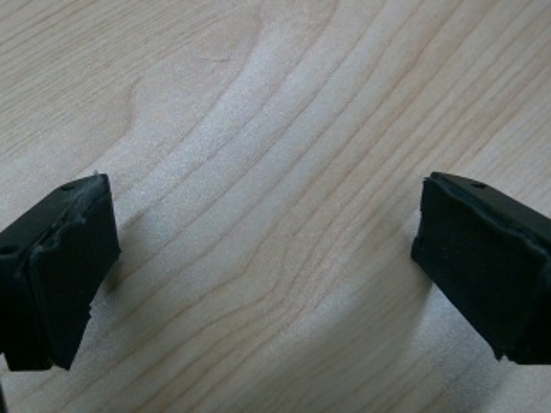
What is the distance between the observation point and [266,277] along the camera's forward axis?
101 millimetres

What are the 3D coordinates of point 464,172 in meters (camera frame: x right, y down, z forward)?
(0.056, -0.010, 0.117)

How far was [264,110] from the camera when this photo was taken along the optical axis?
0.12m

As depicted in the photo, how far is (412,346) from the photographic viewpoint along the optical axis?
99mm

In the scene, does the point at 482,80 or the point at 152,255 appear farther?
the point at 482,80

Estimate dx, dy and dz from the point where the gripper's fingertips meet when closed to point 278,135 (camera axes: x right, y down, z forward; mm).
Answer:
(1, -24, 3)

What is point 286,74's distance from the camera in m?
0.12

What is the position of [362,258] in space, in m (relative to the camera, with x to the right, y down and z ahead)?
(0.024, 0.014, 0.105)

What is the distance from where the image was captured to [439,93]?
12.5 cm

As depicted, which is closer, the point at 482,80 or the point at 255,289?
the point at 255,289

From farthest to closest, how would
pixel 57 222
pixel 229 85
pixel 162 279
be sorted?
pixel 229 85 → pixel 162 279 → pixel 57 222

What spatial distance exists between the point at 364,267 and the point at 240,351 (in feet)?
0.13

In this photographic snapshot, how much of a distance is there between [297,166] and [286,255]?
0.03m

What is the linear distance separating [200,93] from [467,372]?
0.354 ft

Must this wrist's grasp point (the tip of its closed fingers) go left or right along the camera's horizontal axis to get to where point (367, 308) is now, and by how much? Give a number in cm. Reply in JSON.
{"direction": "right", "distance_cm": 2.4}

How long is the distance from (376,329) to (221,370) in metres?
0.04

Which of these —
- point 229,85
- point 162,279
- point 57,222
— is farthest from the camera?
point 229,85

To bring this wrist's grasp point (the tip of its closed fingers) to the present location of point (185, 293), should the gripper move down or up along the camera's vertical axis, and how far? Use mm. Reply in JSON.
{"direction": "down", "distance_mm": 21}

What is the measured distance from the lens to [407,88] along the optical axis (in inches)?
4.89

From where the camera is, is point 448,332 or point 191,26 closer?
point 448,332

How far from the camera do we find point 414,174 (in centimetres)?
11.5

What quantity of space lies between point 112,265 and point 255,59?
79 mm

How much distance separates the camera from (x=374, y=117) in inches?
4.72

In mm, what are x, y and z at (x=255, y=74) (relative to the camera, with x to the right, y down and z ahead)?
(-7, -43, 121)

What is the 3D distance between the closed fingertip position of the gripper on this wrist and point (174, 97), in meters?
0.05

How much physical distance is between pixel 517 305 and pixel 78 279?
3.21 inches

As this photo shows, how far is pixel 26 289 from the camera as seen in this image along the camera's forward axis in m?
0.06
